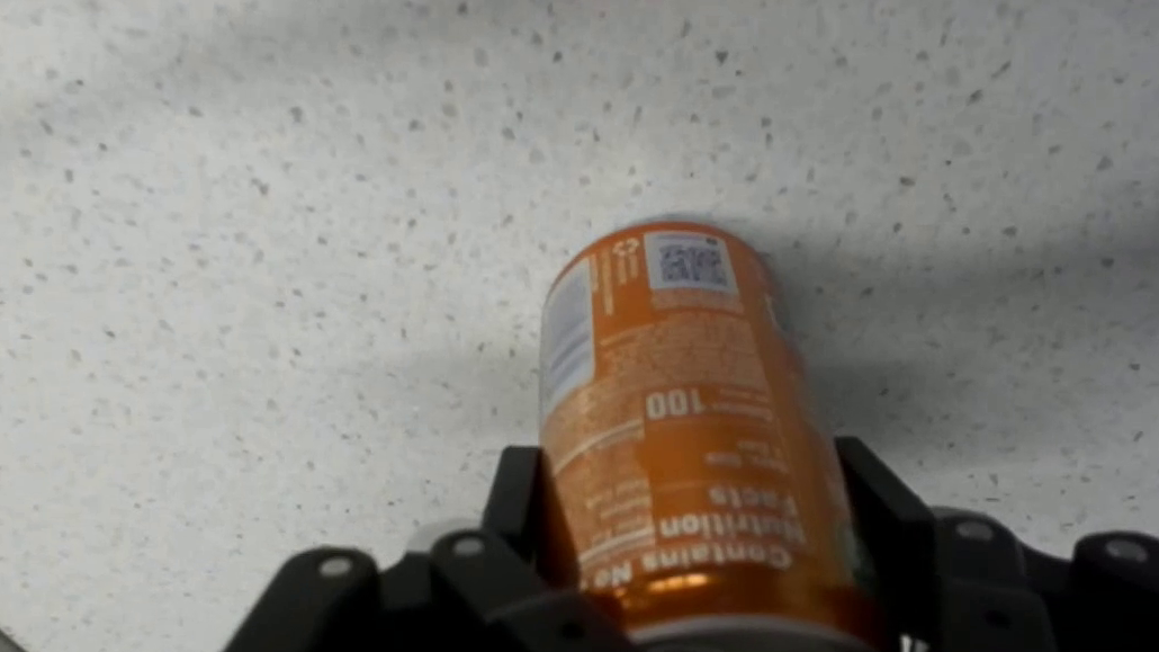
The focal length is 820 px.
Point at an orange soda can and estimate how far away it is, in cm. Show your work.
Location: (679, 373)
Endpoints: (543, 488), (815, 424)
Apparent size = sqrt((815 - 543)**2 + (488 - 424)**2) = 279 px
Actual size ~ 5.0 cm
Distance = focal length * actual size / apparent size = 820 * 5.0 / 279 = 14.7 cm
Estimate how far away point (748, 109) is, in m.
0.168
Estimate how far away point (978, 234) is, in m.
0.183
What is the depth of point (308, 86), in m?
0.170
